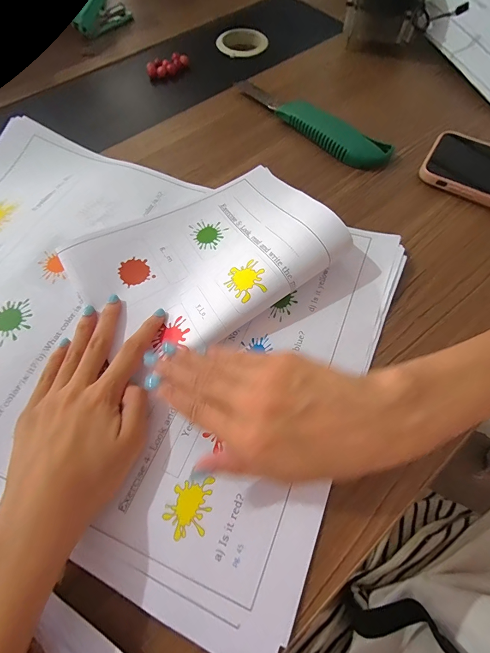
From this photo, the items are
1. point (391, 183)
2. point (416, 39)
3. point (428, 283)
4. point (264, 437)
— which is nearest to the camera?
point (264, 437)

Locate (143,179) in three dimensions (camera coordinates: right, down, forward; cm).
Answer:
(-10.2, -14.7, 32.8)

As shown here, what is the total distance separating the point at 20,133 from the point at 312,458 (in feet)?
1.393

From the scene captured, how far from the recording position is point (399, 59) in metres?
0.431

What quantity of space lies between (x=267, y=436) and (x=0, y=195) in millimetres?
350

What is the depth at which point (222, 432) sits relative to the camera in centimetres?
18.2

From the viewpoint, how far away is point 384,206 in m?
0.318

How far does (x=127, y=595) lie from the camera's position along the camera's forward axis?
0.188 m

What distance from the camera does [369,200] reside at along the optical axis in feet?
1.058

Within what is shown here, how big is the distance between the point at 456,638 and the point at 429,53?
641 millimetres

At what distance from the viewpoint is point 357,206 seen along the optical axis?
0.321 metres

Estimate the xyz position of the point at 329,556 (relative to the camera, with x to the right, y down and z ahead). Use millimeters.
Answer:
(51, 140, 199)

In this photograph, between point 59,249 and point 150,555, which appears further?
point 59,249

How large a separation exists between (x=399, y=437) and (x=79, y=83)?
0.614 meters

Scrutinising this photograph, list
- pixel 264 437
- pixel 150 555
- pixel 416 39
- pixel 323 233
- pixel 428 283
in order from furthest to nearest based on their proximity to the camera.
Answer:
pixel 416 39
pixel 428 283
pixel 323 233
pixel 150 555
pixel 264 437

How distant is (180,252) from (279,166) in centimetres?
14.9

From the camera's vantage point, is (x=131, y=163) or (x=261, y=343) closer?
(x=261, y=343)

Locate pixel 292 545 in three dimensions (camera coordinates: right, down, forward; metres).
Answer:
(0.029, 0.133, 0.199)

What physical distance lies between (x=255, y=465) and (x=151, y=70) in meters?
0.480

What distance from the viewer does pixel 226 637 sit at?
179mm

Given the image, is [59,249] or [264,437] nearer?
[264,437]

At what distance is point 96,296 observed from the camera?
27.2 centimetres

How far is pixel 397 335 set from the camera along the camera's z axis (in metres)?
0.263
